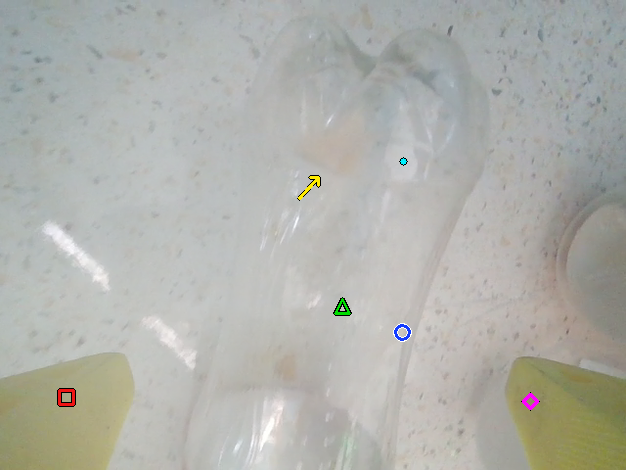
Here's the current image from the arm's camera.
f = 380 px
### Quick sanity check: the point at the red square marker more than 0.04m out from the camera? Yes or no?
Yes

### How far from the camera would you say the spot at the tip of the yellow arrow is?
0.124m

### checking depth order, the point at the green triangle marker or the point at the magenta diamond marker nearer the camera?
The point at the magenta diamond marker

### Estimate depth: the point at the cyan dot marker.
0.127m

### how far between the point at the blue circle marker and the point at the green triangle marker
0.029m

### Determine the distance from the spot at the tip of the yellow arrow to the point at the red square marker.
0.087m

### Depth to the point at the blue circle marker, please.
0.153m

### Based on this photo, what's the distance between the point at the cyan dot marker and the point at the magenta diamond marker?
0.077m

